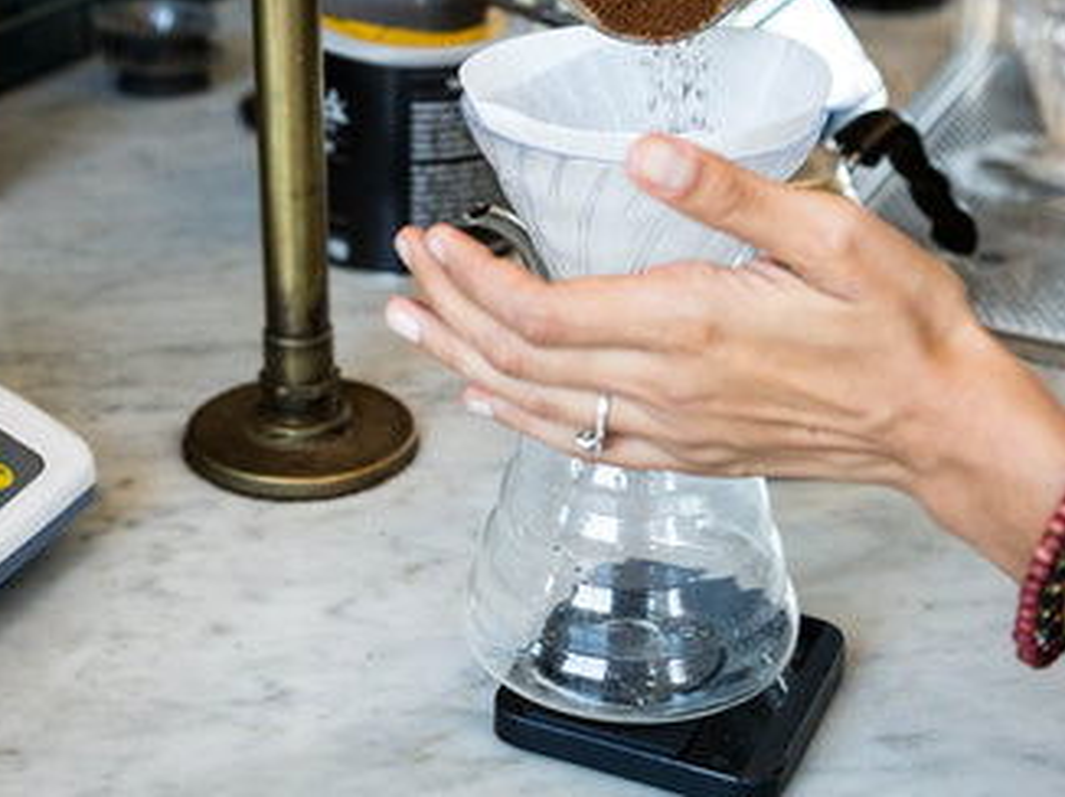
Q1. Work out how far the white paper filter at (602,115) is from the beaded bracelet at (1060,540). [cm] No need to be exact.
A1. 24 centimeters

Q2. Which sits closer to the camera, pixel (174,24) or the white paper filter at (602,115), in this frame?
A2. The white paper filter at (602,115)

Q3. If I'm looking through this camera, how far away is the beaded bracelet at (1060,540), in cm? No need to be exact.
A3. 84 centimeters

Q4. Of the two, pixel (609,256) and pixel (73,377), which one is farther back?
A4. Pixel (73,377)

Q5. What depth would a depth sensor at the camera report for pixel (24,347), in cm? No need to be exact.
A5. 123 centimeters

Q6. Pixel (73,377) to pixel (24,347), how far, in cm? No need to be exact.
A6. 4 centimeters

